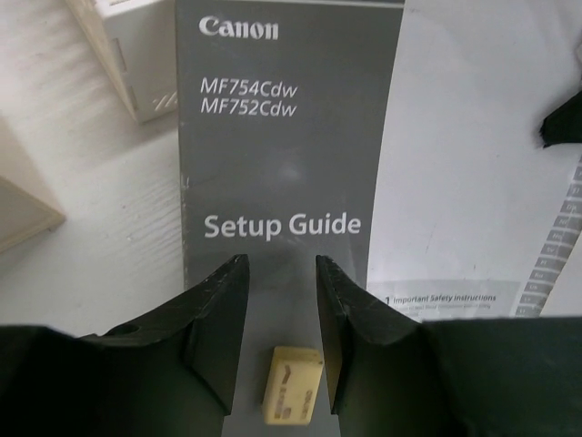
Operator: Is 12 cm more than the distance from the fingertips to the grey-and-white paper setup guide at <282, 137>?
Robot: Yes
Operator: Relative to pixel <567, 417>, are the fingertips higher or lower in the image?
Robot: Higher
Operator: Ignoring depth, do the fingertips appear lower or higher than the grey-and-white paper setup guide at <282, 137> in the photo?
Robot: Lower
